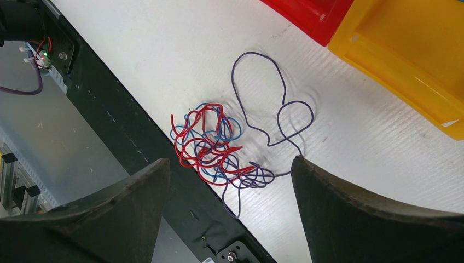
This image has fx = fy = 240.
Suppose the arm on whichever side of the frame is closer handles the yellow bin at 398,38. Is that the left-side arm?
No.
Is a right pan the correct fix for the red plastic bin at 316,16 being off-centre?
Yes.
